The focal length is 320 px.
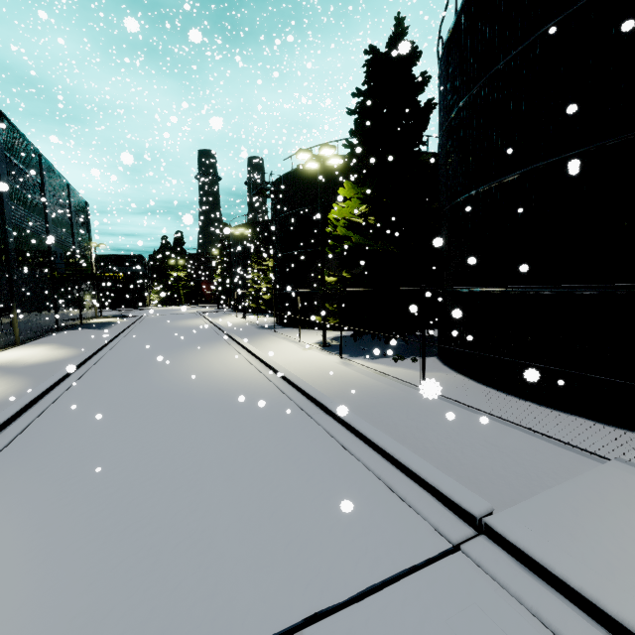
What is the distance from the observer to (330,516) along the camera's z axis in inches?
179

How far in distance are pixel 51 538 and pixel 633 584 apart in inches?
268

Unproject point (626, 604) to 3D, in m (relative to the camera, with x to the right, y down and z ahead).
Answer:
(2.81, 2.61, 2.89)

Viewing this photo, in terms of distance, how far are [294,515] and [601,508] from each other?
4.12 metres

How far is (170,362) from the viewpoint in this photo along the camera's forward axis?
1490 centimetres

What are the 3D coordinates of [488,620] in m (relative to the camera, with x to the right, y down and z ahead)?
(1.66, 2.94, 3.08)

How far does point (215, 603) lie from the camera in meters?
3.32

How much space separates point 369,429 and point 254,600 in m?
3.79

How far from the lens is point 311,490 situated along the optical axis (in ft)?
16.9

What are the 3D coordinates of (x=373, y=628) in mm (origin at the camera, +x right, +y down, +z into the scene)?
(537, 2979, 3041)

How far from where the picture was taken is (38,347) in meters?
19.9

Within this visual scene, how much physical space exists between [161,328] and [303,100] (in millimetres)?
25330

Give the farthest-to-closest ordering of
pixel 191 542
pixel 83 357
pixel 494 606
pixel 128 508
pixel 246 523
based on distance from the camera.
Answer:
pixel 83 357
pixel 128 508
pixel 246 523
pixel 191 542
pixel 494 606

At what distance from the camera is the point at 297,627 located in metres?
3.12

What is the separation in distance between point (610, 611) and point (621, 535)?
1.30m

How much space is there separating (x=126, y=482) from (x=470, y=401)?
8087mm

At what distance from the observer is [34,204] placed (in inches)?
987

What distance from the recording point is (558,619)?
2998 millimetres

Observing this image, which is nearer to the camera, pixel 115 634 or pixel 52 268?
pixel 115 634

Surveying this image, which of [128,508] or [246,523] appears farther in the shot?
[128,508]

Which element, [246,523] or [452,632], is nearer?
[452,632]

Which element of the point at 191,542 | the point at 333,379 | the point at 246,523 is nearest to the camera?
the point at 191,542

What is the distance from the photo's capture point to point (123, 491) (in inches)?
207
